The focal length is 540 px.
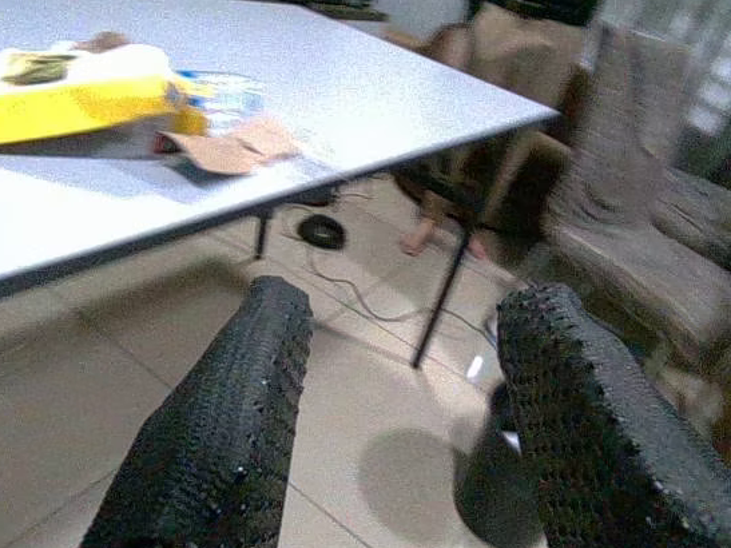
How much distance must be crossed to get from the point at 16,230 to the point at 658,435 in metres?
0.370

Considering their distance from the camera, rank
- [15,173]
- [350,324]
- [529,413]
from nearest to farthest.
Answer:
[529,413], [15,173], [350,324]

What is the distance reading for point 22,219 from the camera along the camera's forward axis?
343mm

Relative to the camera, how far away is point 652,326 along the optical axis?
109.6 cm

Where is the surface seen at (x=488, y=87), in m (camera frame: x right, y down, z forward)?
(0.232, -0.351, 1.010)

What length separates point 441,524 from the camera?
1014 mm

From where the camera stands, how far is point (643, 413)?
0.065 meters

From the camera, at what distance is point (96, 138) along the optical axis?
462 mm

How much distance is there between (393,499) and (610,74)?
100.9 centimetres

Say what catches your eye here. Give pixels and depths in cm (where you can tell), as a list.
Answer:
- person (541, 0)
- bin (501, 473)
- small brown card scrap (241, 149): 48.7 cm

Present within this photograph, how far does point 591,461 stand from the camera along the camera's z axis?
6.7cm

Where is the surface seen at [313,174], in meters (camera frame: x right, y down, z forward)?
(-0.048, -0.092, 0.502)

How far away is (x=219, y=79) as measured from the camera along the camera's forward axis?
0.518 metres

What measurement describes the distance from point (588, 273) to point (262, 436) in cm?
126.4

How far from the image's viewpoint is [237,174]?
0.457 metres

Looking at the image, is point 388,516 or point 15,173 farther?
point 388,516

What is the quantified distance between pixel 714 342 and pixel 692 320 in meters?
0.103

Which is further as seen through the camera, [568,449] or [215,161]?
[215,161]
